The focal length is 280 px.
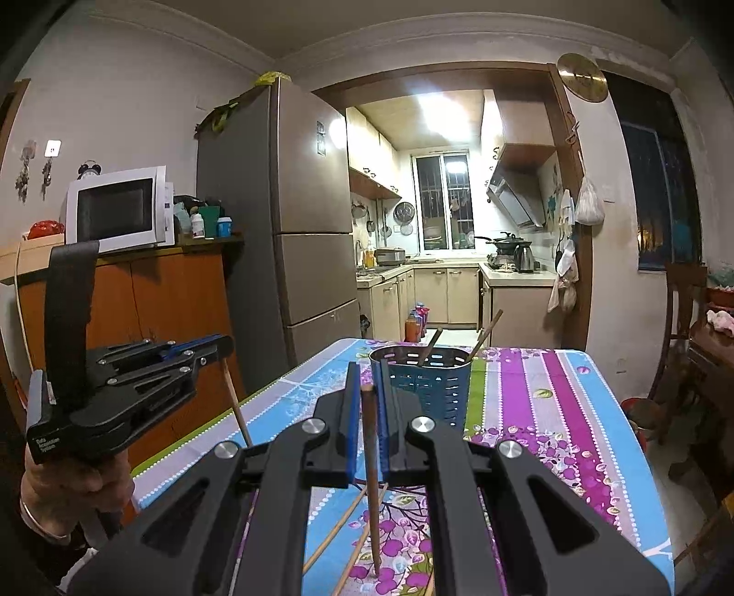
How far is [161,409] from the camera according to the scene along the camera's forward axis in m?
0.11

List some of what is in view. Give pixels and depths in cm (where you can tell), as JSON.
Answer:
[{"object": "white microwave", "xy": [120, 209]}, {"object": "tall fridge", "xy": [294, 238], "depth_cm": 104.9}]

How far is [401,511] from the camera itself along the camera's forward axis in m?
0.28

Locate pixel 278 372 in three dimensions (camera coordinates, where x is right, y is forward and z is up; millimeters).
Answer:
(-386, 1133, -293)

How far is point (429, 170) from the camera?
3.43 m

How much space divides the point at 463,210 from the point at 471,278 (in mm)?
1053

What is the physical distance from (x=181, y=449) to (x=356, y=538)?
0.35m

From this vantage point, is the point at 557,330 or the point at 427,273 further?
the point at 427,273

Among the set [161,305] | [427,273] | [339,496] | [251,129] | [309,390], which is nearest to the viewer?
[339,496]

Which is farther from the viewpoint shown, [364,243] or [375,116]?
[364,243]

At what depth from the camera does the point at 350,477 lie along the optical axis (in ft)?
0.21

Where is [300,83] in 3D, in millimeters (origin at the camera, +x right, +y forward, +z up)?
(-479, 1484, 1543)

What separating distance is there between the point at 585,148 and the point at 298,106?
1489mm

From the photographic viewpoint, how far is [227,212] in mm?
1096

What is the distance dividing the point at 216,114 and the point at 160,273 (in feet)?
2.88

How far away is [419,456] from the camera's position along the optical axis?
0.228 ft

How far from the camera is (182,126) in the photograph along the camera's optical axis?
3.317 ft

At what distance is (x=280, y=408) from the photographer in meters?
0.54
